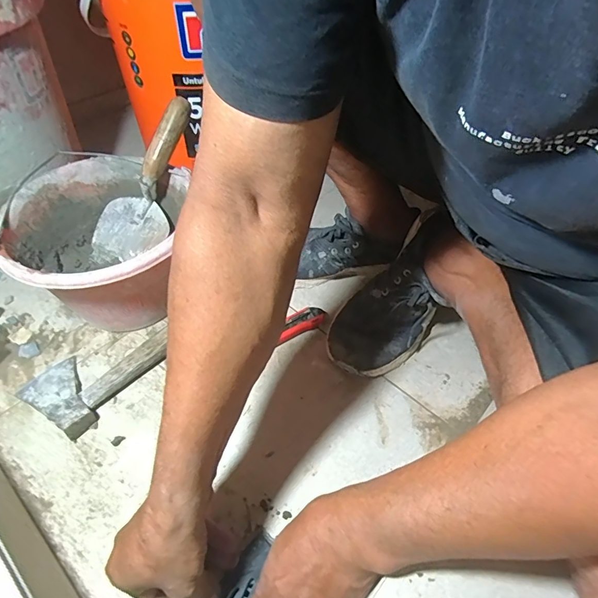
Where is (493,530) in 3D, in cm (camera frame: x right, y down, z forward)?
(11.5, 13.7, 25.2)

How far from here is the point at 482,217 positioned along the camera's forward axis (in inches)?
13.42

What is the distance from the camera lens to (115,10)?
60.2cm

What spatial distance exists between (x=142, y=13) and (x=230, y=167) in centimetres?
51.5

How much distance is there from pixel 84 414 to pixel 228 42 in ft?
1.427

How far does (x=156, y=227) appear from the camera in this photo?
0.597 meters

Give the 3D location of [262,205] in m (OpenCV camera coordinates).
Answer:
(-0.026, -0.067, 0.294)

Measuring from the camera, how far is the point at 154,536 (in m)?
0.324

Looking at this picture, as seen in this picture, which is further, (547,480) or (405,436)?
(405,436)

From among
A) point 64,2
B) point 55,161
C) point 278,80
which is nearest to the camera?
point 278,80

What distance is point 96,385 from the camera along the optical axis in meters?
0.505

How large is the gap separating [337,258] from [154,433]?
348 mm

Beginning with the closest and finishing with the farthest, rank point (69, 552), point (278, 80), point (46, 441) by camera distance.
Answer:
point (278, 80) < point (69, 552) < point (46, 441)

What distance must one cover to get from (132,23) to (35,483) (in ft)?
2.109

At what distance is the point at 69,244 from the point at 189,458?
0.420 m

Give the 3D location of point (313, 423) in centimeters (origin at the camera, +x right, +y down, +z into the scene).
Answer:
(1.7, 15.5, 52.0)

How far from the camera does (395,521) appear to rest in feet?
0.944

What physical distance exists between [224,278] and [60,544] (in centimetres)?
35.0

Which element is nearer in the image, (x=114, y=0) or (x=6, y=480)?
(x=6, y=480)

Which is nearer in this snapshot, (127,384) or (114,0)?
(127,384)

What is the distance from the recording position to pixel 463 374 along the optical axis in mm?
573

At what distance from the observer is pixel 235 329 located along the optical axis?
1.010 ft

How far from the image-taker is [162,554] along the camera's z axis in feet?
1.068
